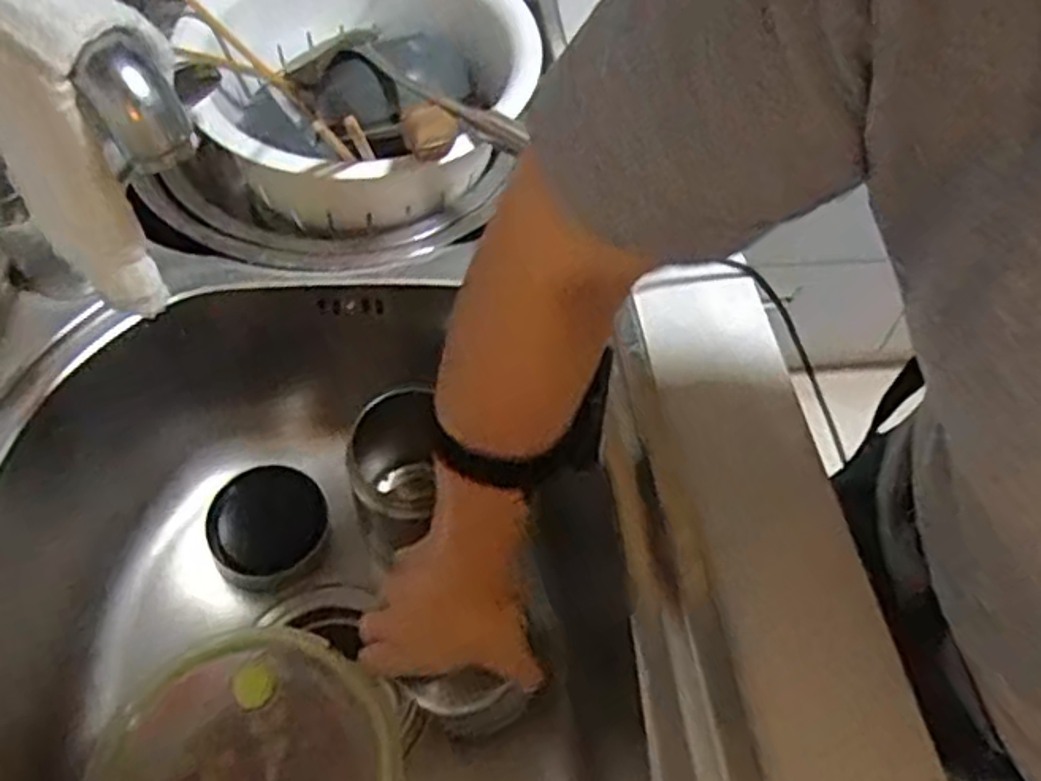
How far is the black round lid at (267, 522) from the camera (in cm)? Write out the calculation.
Edge pixels: (204, 524), (329, 523)
Physical span: about 9.4 cm
Span in pixels = sqrt((329 - 204)^2 + (524 - 523)^2) = 125 px
Focal length: about 900 px
Distance from the camera = focal length * physical span / span in pixels = 900 * 9.4 / 125 = 67.7 cm
